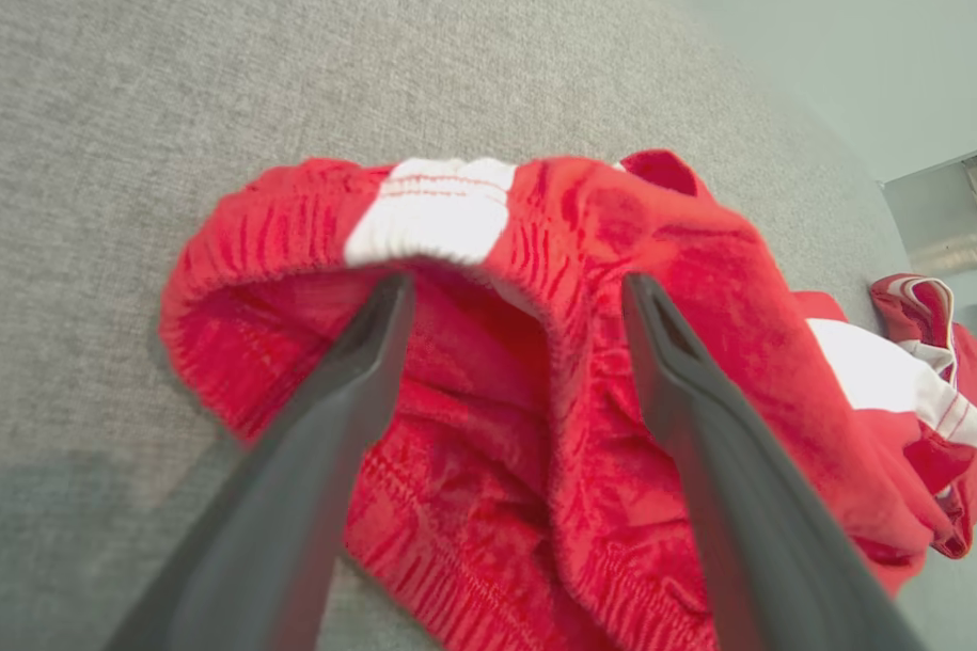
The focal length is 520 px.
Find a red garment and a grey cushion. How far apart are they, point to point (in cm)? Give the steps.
Red garment: pixel (518, 529), depth ≈ 12.5 cm
Grey cushion: pixel (96, 51), depth ≈ 10.7 cm
Gap in the image plane ≈ 14.2 cm
Depth gap = 12.5 - 10.7 = 1.8 cm
Distance = √(gap in the image plane² + depth gap²) = √(14.2² + 1.8²) = 14.3 cm
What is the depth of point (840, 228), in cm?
37.3
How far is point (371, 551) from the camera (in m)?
0.112
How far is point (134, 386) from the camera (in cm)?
9.6
